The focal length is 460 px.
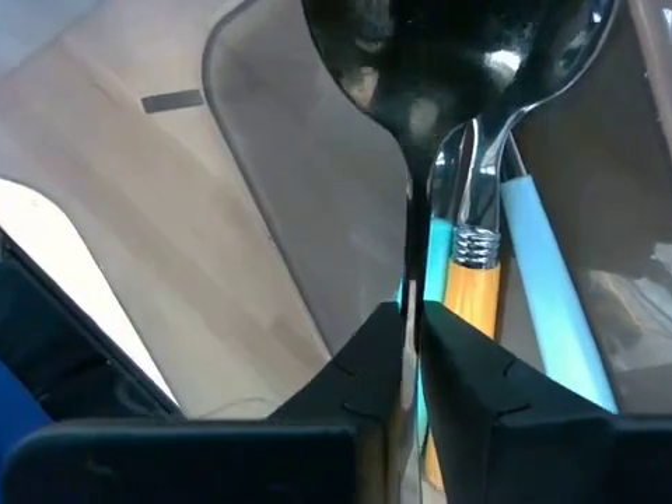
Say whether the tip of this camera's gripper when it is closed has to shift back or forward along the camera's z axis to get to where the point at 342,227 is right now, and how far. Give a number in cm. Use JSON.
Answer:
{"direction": "forward", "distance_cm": 4.5}

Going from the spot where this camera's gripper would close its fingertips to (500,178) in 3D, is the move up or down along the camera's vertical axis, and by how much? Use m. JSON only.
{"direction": "up", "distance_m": 0.037}

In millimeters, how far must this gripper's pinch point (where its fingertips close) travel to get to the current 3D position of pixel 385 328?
21

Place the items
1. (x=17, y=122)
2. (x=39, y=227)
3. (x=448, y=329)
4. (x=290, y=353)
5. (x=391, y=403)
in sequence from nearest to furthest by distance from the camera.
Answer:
1. (x=391, y=403)
2. (x=448, y=329)
3. (x=290, y=353)
4. (x=17, y=122)
5. (x=39, y=227)

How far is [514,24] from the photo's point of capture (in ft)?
0.296

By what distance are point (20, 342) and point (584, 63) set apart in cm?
73.6

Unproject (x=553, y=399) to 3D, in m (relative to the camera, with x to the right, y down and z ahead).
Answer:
(0.031, 0.021, 0.062)

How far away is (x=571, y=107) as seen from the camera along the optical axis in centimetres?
10.4

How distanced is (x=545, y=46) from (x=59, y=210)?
235 millimetres

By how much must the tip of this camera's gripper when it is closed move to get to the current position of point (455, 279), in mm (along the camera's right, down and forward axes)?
(13, -10, 16)

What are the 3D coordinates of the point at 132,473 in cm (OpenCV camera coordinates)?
(-1.6, 1.8, 3.8)

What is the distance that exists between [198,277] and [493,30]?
0.156 metres

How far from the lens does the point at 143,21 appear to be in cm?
16.4

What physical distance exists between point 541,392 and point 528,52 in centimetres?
7.0

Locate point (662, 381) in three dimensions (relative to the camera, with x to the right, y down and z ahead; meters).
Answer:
(0.089, 0.035, 0.116)

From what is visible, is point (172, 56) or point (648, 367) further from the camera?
point (172, 56)

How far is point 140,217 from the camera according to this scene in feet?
0.681

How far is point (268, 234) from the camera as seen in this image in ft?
0.564

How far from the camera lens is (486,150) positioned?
0.108 meters

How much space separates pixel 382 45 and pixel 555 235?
0.066 metres

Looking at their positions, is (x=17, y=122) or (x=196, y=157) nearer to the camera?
(x=196, y=157)

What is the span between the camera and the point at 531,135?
0.365 ft

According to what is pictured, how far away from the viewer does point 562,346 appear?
0.385 ft

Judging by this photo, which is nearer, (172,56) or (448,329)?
(448,329)

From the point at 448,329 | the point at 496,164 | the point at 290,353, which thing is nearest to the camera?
the point at 448,329

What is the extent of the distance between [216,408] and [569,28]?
0.222m

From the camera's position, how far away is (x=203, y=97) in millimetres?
163
